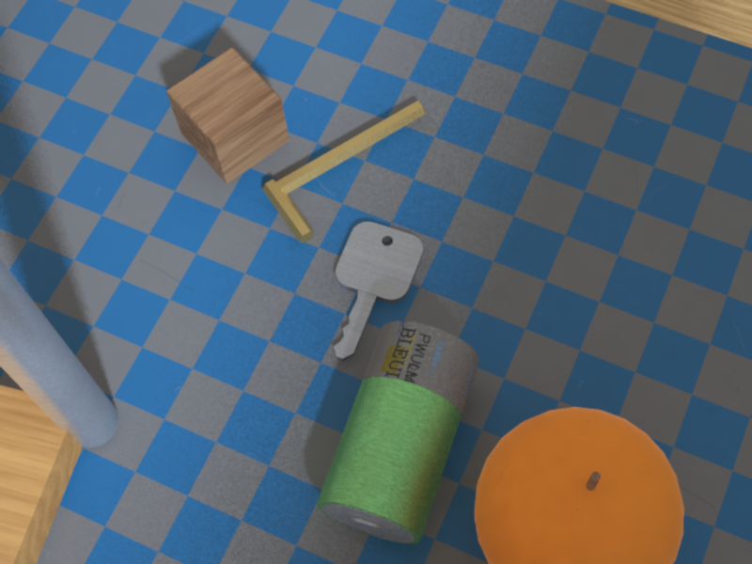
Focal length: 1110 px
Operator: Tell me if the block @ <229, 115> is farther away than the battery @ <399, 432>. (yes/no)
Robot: Yes
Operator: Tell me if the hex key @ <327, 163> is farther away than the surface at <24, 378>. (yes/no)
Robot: Yes
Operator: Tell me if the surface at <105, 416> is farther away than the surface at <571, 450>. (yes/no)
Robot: Yes
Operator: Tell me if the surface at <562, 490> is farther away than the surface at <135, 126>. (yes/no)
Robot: No
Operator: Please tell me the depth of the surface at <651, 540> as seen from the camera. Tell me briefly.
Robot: 11.7 inches or so.
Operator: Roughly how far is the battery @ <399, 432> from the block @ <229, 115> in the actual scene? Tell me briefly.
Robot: Looks like 5.1 inches.
